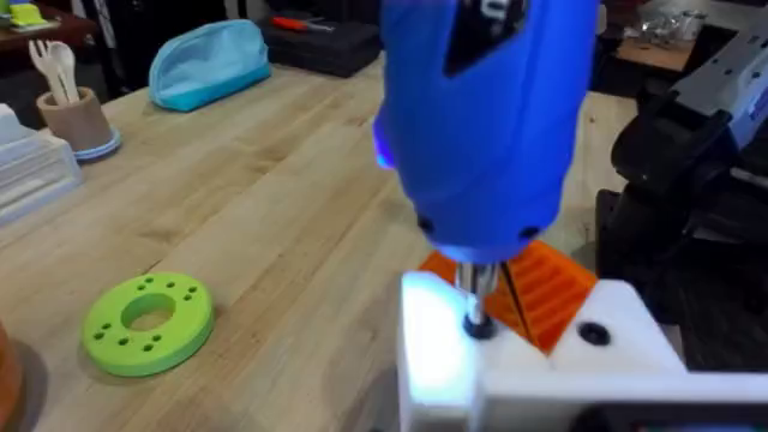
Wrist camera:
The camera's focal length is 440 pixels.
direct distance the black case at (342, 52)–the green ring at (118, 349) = 61.6 centimeters
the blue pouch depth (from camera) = 65.5 centimeters
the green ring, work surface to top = 2.0 centimeters
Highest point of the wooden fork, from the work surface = 11.3 centimeters
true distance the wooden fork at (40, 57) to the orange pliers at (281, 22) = 41.5 centimeters
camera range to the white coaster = 51.2 centimeters
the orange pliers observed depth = 81.0 centimeters
